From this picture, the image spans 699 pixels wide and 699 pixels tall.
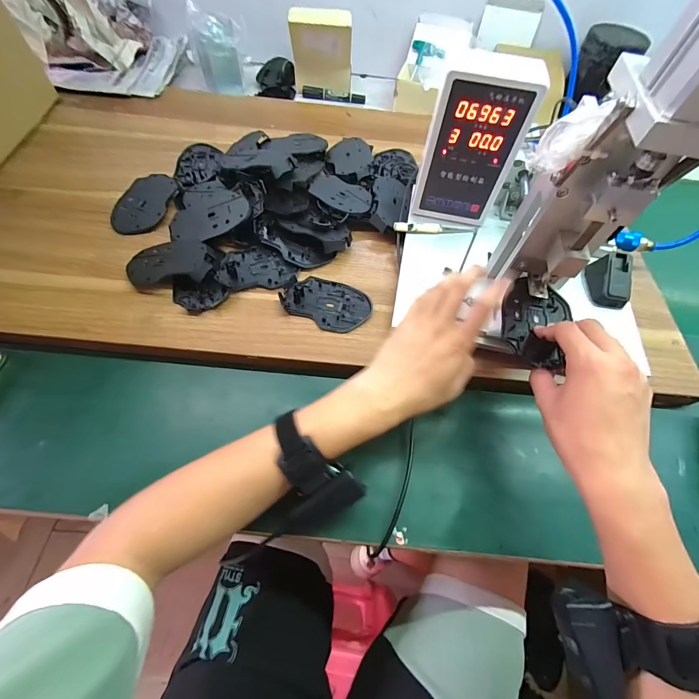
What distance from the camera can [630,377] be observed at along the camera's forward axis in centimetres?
25.7

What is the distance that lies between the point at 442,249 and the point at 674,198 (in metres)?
0.69

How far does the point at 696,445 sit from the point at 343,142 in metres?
0.68

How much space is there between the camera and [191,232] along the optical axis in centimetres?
45.6

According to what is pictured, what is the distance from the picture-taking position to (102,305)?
0.41 meters

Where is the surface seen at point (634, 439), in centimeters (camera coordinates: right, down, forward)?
(21.6, 6.8, 25.3)

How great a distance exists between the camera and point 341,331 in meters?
0.42

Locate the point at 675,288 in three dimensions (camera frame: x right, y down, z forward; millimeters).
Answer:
(1062, -199, 1086)

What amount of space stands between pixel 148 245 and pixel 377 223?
32.2 cm

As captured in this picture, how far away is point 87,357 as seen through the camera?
1.296 ft

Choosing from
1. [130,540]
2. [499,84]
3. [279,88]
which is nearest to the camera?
[130,540]

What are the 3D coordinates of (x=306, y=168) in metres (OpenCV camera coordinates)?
(-0.069, -0.296, 0.544)

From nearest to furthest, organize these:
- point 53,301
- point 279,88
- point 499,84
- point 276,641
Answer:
1. point 499,84
2. point 53,301
3. point 276,641
4. point 279,88

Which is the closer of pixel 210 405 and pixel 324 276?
pixel 210 405

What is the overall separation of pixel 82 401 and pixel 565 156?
53.7 cm

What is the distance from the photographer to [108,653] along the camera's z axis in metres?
0.20

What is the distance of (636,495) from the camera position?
0.774 ft

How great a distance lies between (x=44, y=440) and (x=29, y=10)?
770 millimetres

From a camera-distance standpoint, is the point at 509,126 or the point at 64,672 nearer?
the point at 64,672

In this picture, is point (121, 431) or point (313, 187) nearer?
point (121, 431)

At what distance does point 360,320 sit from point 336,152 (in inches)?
13.65

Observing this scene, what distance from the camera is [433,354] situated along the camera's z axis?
305mm

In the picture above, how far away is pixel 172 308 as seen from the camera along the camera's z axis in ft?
1.36
